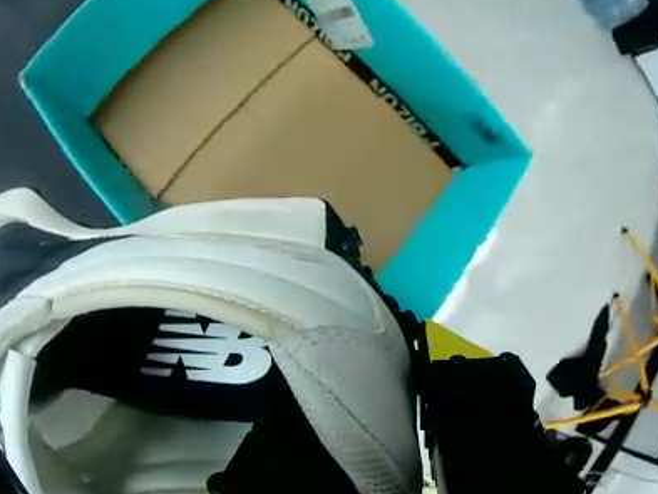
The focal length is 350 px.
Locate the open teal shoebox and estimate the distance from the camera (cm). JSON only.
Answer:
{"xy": [400, 71], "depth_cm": 33.3}

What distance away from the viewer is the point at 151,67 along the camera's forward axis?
347mm

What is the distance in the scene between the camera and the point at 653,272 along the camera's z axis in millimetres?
1386

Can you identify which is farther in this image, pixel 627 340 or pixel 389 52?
pixel 627 340

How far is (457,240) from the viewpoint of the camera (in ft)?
1.05

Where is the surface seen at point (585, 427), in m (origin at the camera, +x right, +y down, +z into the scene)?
(1.464, 1.207, 1.558)

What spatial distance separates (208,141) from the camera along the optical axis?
1.223 feet

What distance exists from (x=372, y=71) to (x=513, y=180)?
201 mm

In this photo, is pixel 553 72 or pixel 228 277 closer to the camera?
pixel 228 277

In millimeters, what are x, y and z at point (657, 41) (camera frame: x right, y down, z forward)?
(2063, -1280, 1236)

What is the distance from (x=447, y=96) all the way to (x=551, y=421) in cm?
195.7

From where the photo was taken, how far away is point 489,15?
1.30 metres

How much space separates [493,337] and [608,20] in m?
2.09

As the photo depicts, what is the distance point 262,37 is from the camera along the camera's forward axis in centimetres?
37.1

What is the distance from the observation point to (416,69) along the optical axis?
0.31 m

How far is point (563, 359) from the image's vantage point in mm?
1500

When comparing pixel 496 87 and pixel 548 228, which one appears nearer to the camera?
pixel 496 87

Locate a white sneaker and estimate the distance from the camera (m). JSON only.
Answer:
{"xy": [183, 287], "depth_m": 0.076}

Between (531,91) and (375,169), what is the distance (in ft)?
4.78
